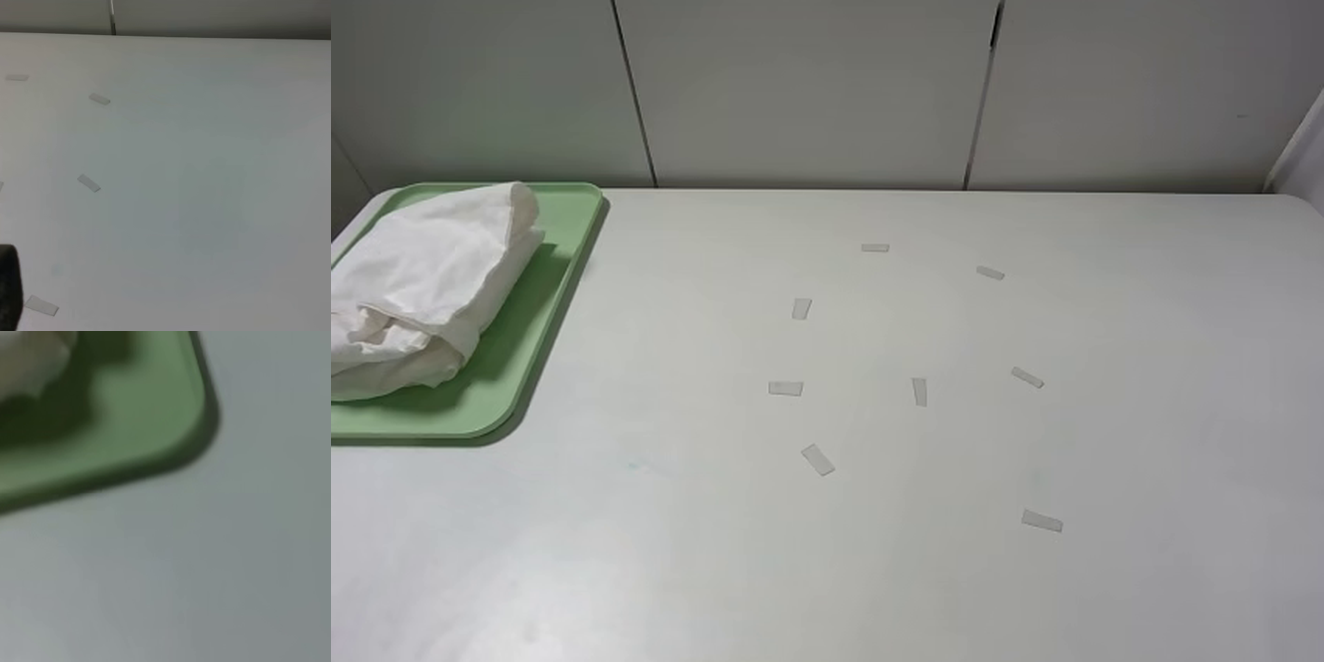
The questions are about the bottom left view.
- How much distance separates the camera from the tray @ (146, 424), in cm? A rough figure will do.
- 39 cm
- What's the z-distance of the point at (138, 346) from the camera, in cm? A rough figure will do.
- 41 cm
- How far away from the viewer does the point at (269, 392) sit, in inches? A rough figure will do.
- 16 in
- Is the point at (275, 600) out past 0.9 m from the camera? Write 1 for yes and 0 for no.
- 0
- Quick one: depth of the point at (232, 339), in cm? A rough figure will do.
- 41 cm
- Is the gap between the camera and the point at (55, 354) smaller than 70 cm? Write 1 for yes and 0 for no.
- 1
